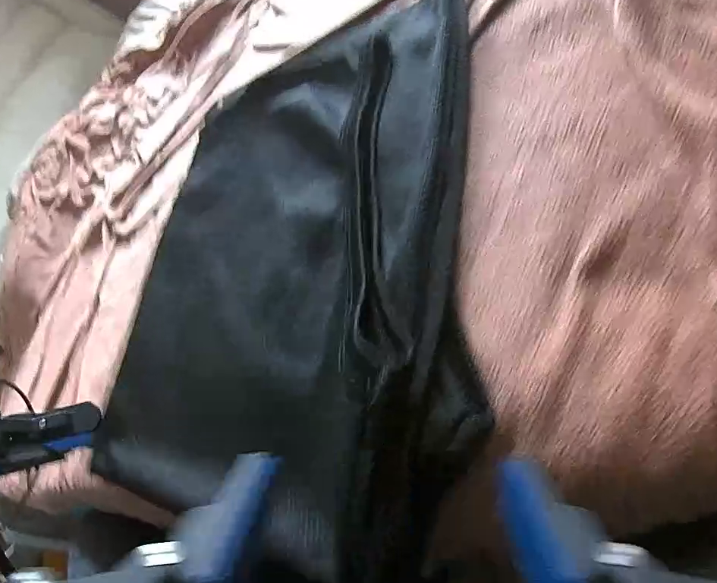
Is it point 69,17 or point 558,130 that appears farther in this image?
point 69,17

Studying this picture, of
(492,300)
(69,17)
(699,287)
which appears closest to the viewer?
(699,287)

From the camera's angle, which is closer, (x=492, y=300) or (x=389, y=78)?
(x=492, y=300)

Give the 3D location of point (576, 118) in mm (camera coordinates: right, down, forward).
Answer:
(74, -62, 147)

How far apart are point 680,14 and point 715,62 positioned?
3.2cm

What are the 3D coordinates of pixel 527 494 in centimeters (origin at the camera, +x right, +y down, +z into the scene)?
(3.6, 4.2, 9.0)

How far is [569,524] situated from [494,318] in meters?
0.07

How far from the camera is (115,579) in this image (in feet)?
0.22

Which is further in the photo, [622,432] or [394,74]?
[394,74]

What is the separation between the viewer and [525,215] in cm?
14.5

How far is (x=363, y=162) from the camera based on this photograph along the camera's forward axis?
182 millimetres

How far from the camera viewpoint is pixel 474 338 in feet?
0.45

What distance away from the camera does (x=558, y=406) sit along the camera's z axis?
114 mm

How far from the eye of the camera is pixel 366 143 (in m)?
0.19

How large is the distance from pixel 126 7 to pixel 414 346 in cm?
185.9

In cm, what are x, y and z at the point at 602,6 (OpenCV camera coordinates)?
(9.9, -12.5, 15.8)

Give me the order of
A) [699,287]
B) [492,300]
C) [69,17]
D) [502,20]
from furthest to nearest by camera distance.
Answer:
[69,17], [502,20], [492,300], [699,287]

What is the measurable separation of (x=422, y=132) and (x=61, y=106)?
1592 mm

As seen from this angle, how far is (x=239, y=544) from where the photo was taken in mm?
78

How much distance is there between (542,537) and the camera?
0.07m

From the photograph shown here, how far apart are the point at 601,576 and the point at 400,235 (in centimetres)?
11.7

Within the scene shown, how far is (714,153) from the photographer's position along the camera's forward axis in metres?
0.11

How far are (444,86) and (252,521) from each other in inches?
6.70
